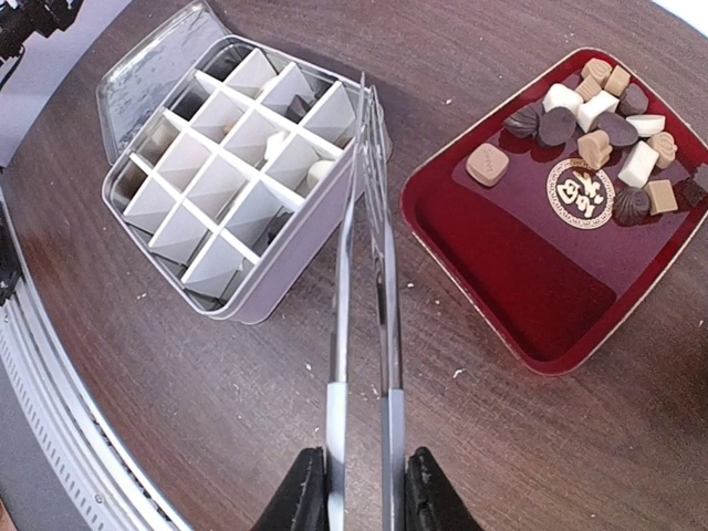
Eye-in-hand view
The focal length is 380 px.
In this image, the dark chocolate seen at [633, 204] sits on the gripper's right.
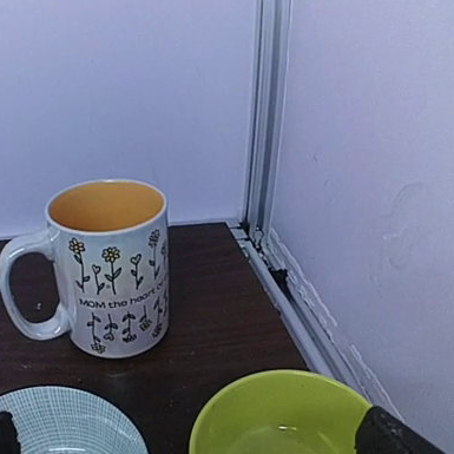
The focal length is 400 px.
In this image, the mug seen at [104, 239] sits on the gripper's left.
